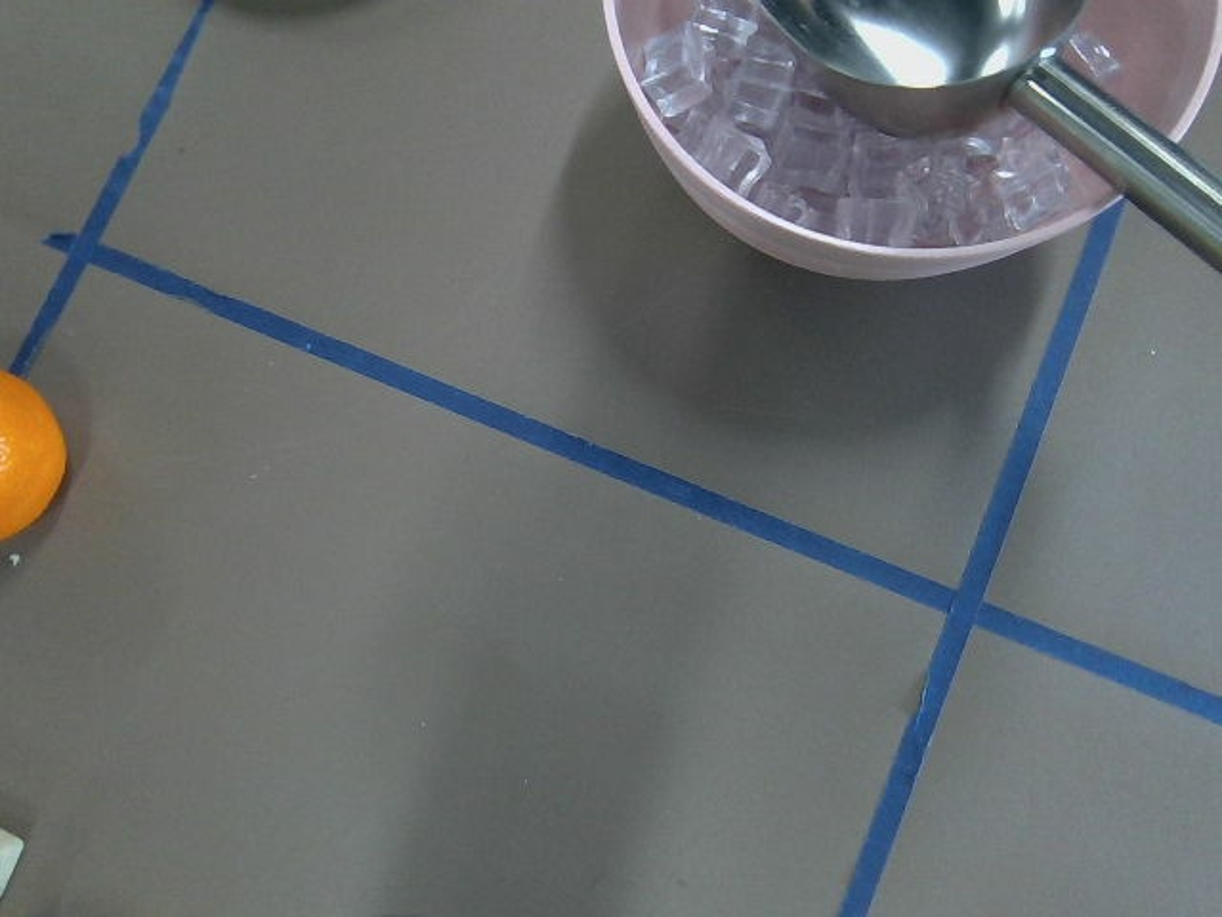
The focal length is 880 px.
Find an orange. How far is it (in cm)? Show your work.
Position in the image: (31, 438)
Opposite edges: (33, 388), (33, 520)
Span in pixels = 520 − 388 = 132 px
Actual span ≈ 5.3 cm
Distance from the camera = focal length × actual span / span in pixels = 880 × 5.3 / 132 = 35.3 cm
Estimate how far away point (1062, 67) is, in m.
0.267
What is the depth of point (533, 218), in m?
0.376
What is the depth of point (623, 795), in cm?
33.9
